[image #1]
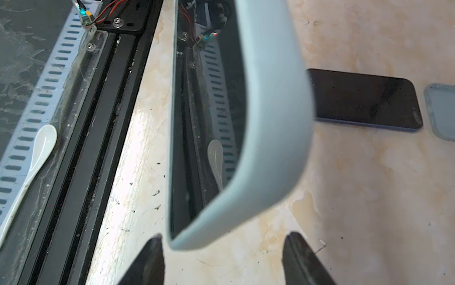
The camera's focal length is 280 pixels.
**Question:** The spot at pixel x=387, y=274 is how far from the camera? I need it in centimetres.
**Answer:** about 31.6 cm

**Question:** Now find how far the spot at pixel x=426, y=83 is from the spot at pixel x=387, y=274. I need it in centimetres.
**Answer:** about 24.0 cm

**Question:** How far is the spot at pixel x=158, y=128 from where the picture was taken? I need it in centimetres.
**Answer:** about 35.2 cm

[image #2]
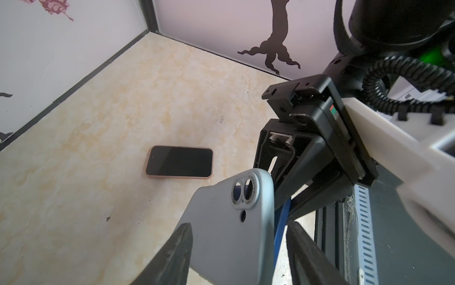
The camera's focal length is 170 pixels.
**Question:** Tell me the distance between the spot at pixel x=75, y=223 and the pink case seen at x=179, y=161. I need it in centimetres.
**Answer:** about 21.3 cm

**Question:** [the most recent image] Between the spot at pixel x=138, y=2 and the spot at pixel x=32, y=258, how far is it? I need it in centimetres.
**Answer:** about 75.4 cm

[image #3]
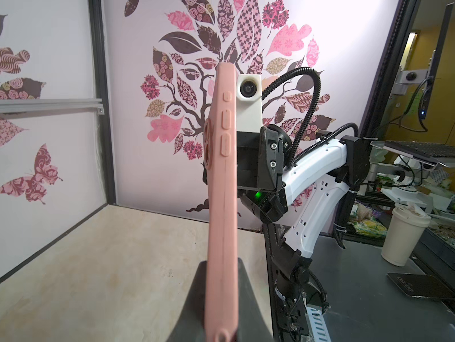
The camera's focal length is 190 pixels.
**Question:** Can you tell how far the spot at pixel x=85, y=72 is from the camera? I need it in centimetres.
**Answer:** about 68.8 cm

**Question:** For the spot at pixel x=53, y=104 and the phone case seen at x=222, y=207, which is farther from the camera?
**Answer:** the spot at pixel x=53, y=104

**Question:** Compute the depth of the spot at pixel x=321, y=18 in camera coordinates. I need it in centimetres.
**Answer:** about 61.8 cm

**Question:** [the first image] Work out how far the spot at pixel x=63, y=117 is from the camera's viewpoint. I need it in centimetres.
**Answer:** about 34.6 cm

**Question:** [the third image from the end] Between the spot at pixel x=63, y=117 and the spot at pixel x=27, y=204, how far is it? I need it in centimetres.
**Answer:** about 9.6 cm

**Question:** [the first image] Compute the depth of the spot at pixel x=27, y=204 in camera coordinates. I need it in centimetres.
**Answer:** about 31.3 cm

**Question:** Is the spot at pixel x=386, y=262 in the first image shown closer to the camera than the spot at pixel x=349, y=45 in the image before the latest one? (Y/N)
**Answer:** N

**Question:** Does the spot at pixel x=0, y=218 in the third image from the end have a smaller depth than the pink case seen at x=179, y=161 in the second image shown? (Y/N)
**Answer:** Y

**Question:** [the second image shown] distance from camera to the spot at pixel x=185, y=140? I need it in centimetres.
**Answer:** about 46.1 cm

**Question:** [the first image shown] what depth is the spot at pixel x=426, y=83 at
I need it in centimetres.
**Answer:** about 38.9 cm

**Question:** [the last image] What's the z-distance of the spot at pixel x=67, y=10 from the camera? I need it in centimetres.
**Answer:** about 58.2 cm

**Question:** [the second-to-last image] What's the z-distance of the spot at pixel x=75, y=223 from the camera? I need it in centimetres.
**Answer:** about 35.4 cm

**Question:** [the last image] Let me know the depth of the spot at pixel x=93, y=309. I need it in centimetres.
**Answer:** about 45.3 cm

